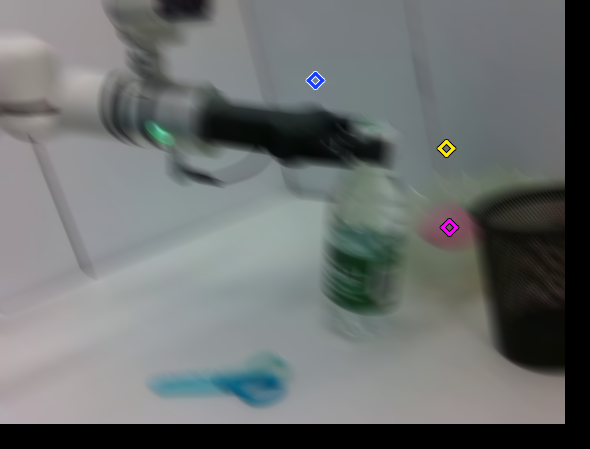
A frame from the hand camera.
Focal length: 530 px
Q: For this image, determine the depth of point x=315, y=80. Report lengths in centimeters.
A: 86.5 centimetres.
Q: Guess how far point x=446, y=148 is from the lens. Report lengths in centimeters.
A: 68.7 centimetres.
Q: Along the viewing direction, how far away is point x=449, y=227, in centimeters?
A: 51.9 centimetres.
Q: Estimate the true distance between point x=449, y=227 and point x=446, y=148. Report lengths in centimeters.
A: 19.8 centimetres.
